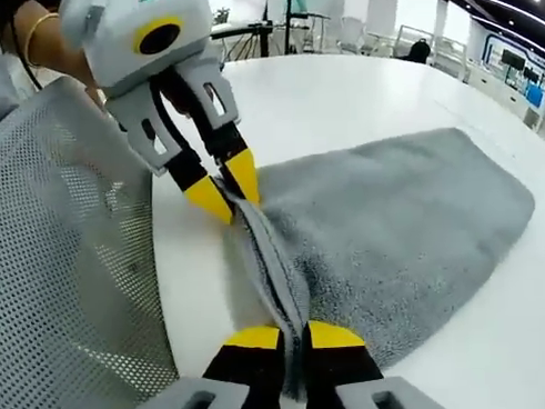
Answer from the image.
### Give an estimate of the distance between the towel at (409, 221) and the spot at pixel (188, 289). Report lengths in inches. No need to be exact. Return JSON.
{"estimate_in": 7}

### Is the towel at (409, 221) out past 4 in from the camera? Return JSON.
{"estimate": true}

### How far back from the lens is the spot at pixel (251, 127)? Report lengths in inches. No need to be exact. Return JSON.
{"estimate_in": 12}

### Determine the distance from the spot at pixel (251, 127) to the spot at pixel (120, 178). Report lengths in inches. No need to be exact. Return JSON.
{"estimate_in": 7}

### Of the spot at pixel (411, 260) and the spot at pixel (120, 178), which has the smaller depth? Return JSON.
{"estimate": "spot at pixel (411, 260)"}

